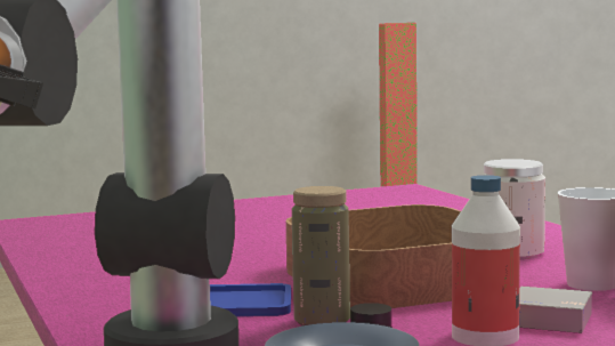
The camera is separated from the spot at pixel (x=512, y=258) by 105.0 cm.
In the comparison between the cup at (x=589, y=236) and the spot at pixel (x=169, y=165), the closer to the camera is the spot at pixel (x=169, y=165).
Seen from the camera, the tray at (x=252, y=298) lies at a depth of 124.1 cm.
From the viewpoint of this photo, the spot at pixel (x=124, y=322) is 103.8 cm away.
